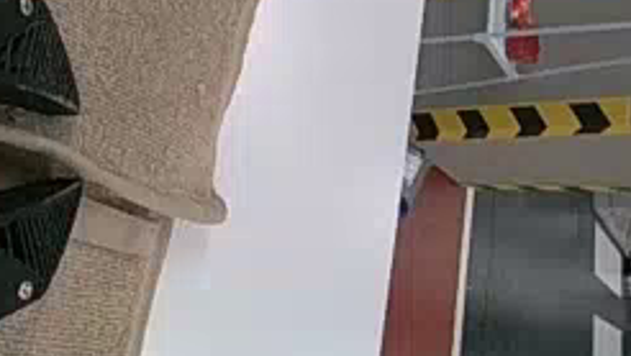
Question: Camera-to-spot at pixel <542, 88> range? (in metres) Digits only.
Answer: 1.950

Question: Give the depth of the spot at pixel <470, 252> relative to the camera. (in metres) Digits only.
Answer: 3.053

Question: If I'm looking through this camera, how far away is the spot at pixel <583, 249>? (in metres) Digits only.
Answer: 5.539

